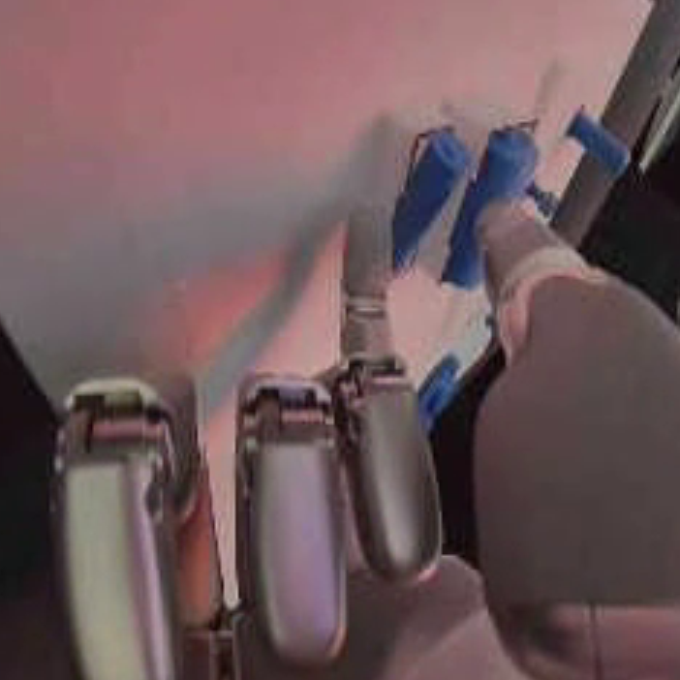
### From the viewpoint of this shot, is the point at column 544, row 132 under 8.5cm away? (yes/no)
no

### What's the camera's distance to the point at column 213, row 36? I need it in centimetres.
Somewhere near 6.8cm.

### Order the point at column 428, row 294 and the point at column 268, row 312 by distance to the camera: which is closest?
Pretty sure it's the point at column 268, row 312.

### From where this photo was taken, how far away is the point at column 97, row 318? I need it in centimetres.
It's roughly 8.6cm from the lens.

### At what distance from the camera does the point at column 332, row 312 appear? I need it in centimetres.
Around 15.8cm.

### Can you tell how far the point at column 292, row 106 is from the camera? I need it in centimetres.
It's roughly 9.0cm from the lens.

